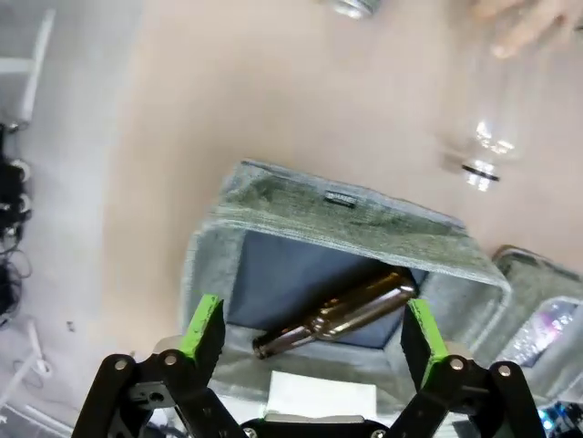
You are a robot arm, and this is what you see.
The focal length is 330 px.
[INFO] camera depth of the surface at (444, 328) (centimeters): 34.0
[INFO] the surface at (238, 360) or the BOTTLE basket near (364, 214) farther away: surface at (238, 360)
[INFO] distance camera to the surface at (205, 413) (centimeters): 7.5
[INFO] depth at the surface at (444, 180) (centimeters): 32.9
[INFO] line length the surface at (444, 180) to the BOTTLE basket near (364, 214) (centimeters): 10.5
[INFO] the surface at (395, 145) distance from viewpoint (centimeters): 31.5
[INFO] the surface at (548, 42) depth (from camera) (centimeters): 26.3
